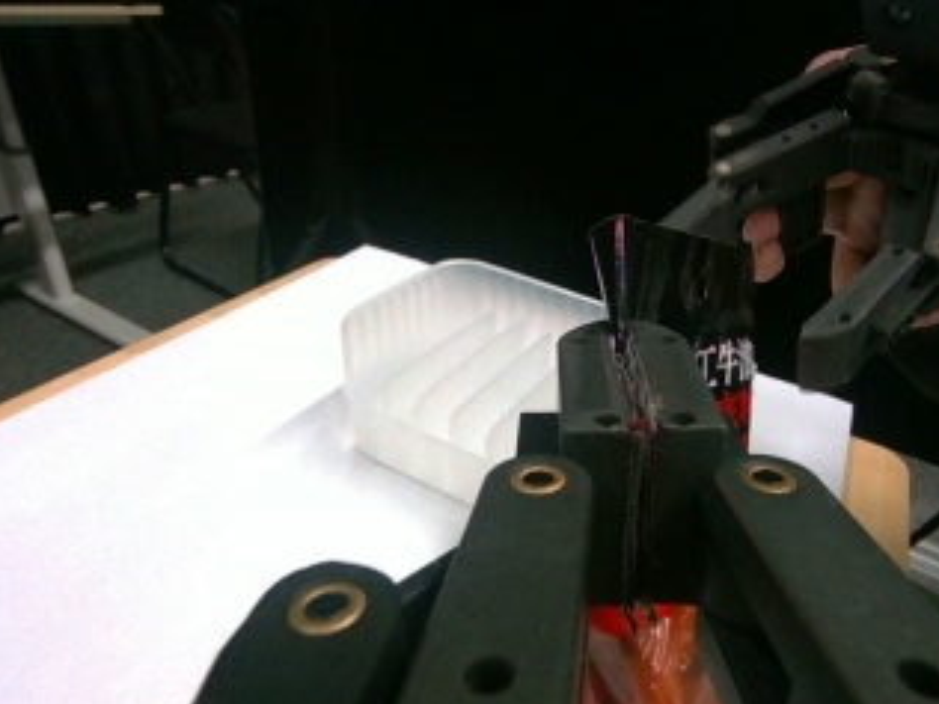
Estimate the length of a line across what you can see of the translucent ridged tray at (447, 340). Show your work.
Real size ≈ 15.8 cm
Edge pixels: (398, 470), (499, 268)
Size in pixels = sqrt((499 - 398)^2 + (470 - 268)^2) = 226 px
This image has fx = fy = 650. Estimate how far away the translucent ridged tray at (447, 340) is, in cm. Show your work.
Depth = focal length * real size / size in pixels = 650 * 15.8 / 226 = 45.4 cm
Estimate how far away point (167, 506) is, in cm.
36.4
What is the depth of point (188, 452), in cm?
40.0
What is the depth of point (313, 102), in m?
1.303
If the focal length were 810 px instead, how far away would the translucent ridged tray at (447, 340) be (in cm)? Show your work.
Depth = focal length * real size / size in pixels = 810 * 15.8 / 226 = 56.6 cm
